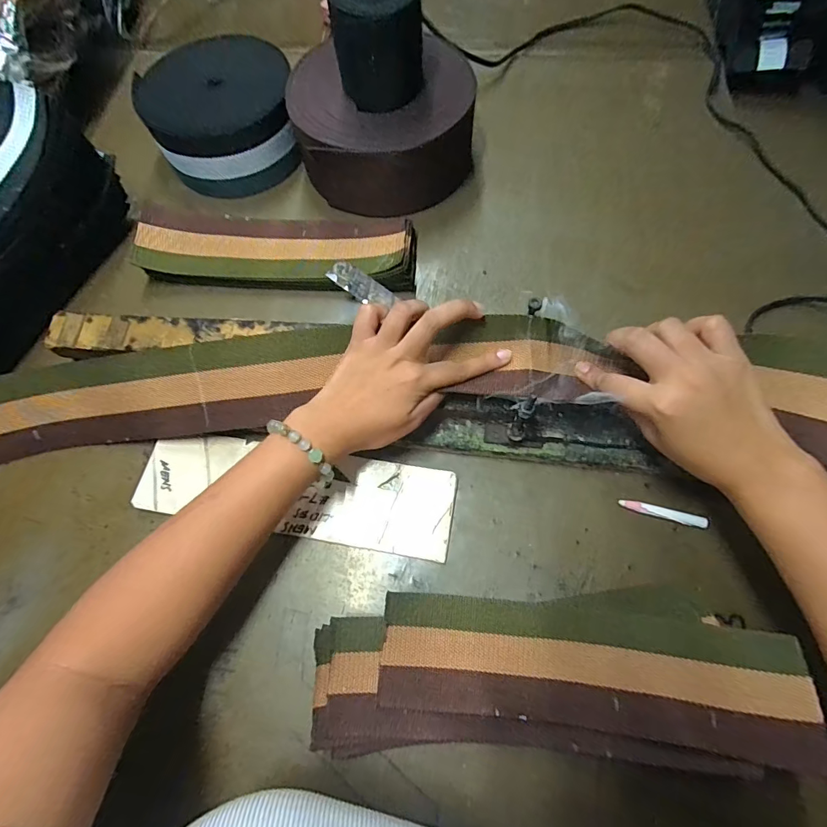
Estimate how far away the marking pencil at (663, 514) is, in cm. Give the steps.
Opposite edges: (618, 502), (709, 525)
Physical span across the line of sight: about 7.8 cm
Span in the image = sqrt((709 - 618)^2 + (525 - 502)^2) = 94 px
Focal length: about 430 px
Distance = focal length * physical span / span in the image = 430 * 7.8 / 94 = 35.7 cm
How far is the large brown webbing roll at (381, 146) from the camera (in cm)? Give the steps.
Opposite edges: (286, 107), (475, 107)
Physical span across the line of sight: about 20.5 cm
Span in the image = 475 - 286 = 189 px
Distance = focal length * physical span / span in the image = 430 * 20.5 / 189 = 46.6 cm
